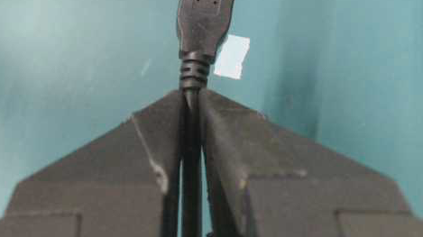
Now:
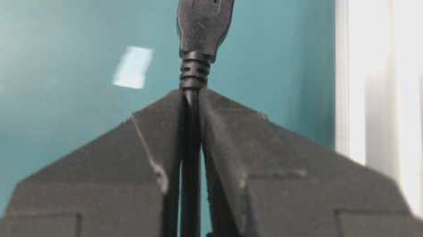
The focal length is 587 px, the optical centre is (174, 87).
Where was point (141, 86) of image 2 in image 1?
[238, 76]
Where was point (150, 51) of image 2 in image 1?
[249, 41]
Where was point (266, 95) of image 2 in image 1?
[374, 92]
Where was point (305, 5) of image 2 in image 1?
[415, 0]
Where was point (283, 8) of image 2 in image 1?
[391, 2]
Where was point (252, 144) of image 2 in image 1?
on the gripper
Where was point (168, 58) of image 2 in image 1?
[268, 49]
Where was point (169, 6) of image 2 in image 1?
out of view
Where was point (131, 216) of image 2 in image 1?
on the gripper
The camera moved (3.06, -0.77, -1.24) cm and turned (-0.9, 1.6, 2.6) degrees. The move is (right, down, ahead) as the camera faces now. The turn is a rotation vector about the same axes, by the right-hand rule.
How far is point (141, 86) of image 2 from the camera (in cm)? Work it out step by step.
In image 1: (238, 76)
Lens distortion: small
With the camera's turn undone = (238, 76) rotated by (0.9, -1.6, -2.6) degrees = (221, 64)
Disparity in x = 221 − 141 = 80 px
Pixels from centre = 221 − 174 = 47 px
Depth = (focal length × move right − pixels from centre × move ahead) ÷ disparity = (587 × 3.06 − 47 × (-1.24)) ÷ 80 = (1796.22 − (-58.28)) ÷ 80 = 1854.5 ÷ 80 = 23.2 cm
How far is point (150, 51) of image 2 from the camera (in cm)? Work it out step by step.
In image 1: (249, 41)
Lens distortion: small
With the camera's turn undone = (249, 41) rotated by (0.9, -1.6, -2.6) degrees = (230, 29)
Disparity in x = 230 − 150 = 80 px
Pixels from centre = 230 − 174 = 56 px
Depth = (focal length × move right − pixels from centre × move ahead) ÷ disparity = (587 × 3.06 − 56 × (-1.24)) ÷ 80 = (1796.22 − (-69.44)) ÷ 80 = 1865.66 ÷ 80 = 23.3 cm
